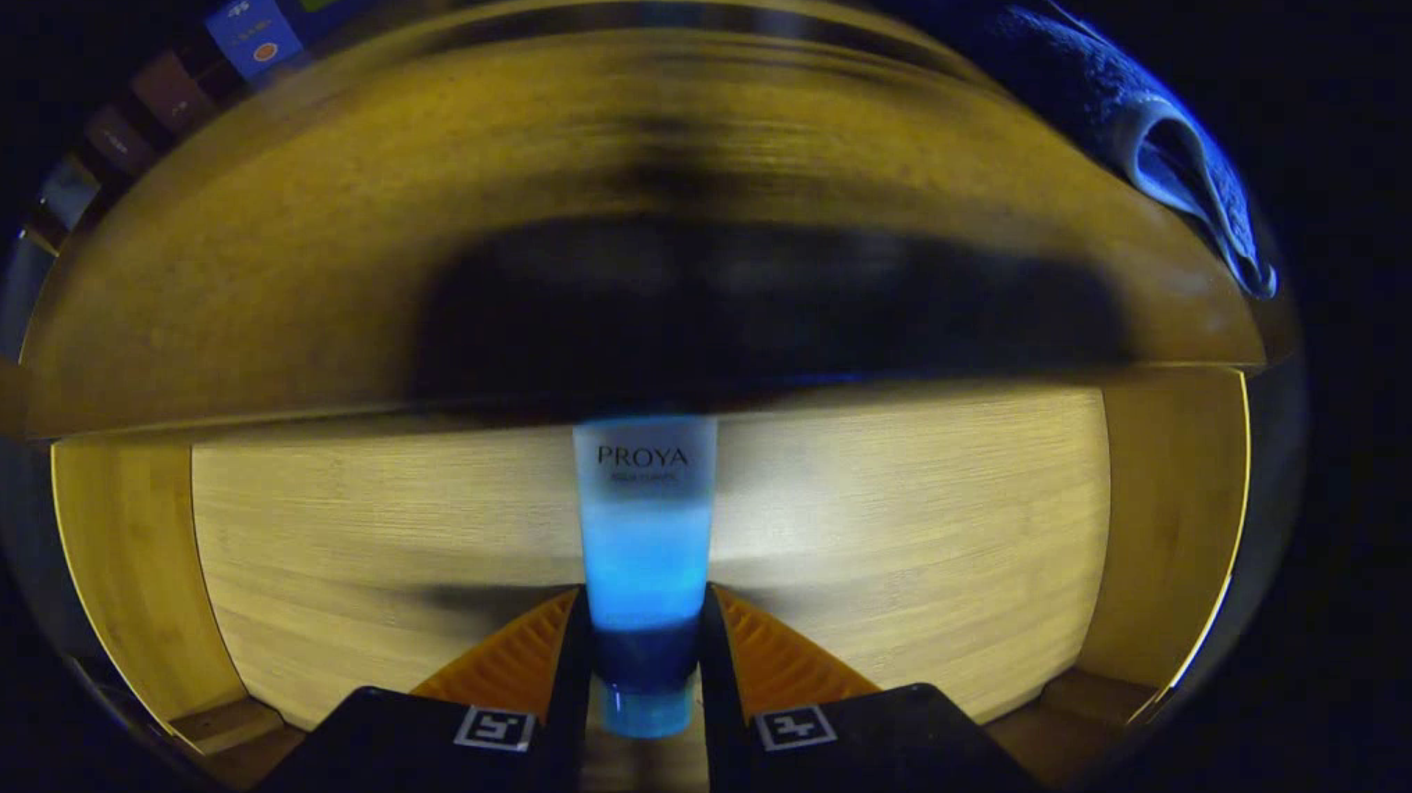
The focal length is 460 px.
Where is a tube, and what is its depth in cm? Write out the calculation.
Pixel: (644, 554)
Edges: (585, 577), (708, 577)
Size in the image = 708 − 585 = 123 px
Actual size ≈ 3.1 cm
Depth = focal length × actual size / size in the image = 460 × 3.1 / 123 = 11.6 cm
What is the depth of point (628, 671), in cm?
11.3
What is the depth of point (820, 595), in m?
0.15
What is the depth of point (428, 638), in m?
0.15
